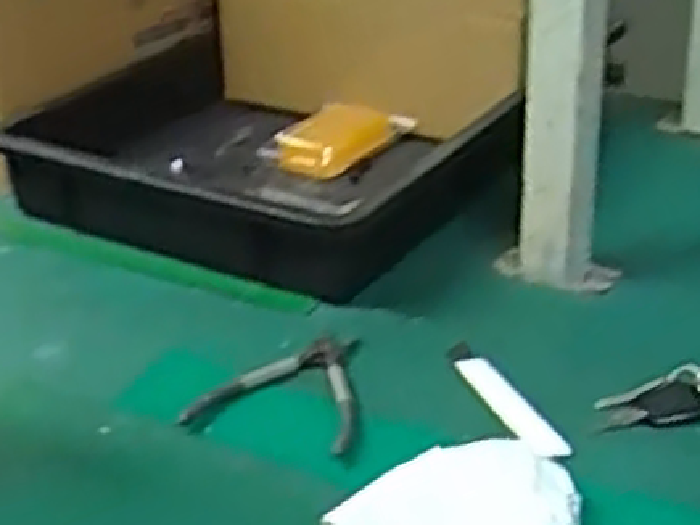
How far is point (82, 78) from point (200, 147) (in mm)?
127

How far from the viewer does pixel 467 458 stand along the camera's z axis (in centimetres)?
68.2

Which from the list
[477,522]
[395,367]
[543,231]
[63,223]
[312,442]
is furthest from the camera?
[63,223]

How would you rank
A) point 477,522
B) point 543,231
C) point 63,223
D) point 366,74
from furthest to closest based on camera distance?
point 366,74
point 63,223
point 543,231
point 477,522

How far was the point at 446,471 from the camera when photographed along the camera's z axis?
0.676 metres

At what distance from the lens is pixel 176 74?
1.209 metres

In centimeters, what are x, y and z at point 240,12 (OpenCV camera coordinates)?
(-10.8, -24.6, 119.7)

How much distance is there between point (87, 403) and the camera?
76.2 cm

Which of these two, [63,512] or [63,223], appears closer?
[63,512]

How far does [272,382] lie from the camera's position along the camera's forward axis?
0.795 m

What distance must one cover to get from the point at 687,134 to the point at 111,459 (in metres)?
0.674

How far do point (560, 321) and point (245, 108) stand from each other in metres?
0.481

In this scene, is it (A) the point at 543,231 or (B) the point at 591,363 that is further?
(A) the point at 543,231

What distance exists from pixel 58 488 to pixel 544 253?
410 millimetres

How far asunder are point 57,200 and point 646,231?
0.482 metres

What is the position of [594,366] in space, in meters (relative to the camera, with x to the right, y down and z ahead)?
(0.162, 0.069, 0.818)

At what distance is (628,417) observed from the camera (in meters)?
0.766

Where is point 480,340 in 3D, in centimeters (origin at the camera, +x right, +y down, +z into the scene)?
(9.1, 5.4, 85.4)

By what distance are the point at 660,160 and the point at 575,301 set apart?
0.929 feet

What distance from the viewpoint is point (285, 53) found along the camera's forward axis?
1198 mm

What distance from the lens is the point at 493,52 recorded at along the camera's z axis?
1.110 metres

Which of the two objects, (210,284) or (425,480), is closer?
(425,480)

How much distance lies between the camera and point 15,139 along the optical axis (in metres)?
0.974
